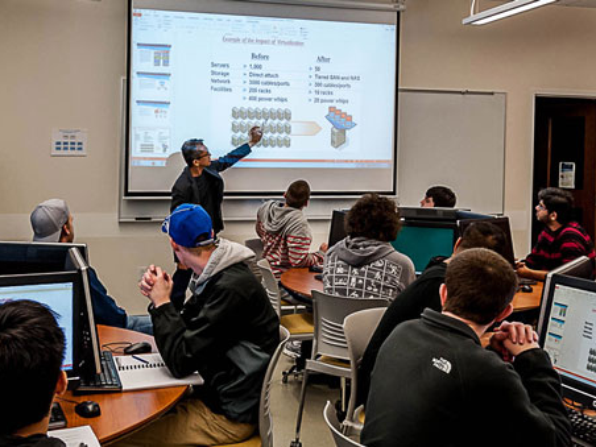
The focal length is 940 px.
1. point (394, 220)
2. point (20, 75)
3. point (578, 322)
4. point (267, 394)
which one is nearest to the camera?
point (578, 322)

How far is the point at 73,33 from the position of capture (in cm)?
700

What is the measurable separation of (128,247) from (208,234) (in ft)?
13.8

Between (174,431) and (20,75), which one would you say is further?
(20,75)

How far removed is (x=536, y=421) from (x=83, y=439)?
106 centimetres

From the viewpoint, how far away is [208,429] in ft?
9.28

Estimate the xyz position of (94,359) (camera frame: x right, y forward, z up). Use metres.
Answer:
(-0.56, 2.71, -0.38)

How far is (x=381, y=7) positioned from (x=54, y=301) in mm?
5185

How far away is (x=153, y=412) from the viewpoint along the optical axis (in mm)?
2537

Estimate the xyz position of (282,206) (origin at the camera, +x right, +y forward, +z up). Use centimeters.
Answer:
(-9, 636, 11)

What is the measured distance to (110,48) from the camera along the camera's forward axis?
278 inches

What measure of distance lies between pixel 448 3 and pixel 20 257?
518 cm

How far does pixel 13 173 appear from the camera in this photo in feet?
23.0

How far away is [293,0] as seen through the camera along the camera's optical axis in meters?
7.17

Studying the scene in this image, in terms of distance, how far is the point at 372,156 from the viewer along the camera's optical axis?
745 centimetres

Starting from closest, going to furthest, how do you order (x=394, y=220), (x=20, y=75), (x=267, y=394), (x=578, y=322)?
(x=578, y=322) < (x=267, y=394) < (x=394, y=220) < (x=20, y=75)

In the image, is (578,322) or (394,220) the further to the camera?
(394,220)

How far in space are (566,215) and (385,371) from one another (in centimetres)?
300

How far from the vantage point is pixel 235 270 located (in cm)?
293

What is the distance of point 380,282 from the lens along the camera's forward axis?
4.22 metres

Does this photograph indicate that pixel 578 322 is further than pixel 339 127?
No

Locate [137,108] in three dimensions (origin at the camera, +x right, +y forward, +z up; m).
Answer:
(-1.14, 6.98, 0.83)

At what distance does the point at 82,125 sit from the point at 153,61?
2.31 ft
